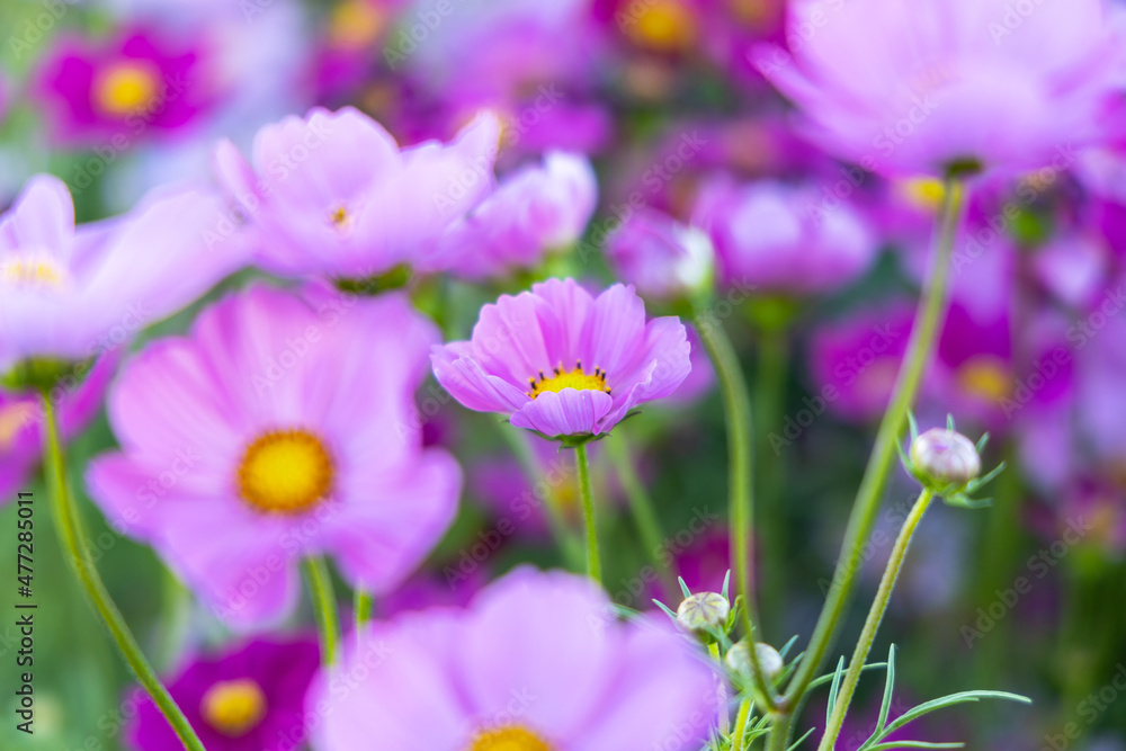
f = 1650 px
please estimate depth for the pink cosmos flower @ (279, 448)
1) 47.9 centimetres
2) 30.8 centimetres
2)
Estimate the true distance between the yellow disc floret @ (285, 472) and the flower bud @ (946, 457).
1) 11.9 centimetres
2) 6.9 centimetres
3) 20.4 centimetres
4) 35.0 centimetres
1)
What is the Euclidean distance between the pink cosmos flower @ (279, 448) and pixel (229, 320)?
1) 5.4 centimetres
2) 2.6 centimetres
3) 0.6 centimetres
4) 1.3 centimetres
2)
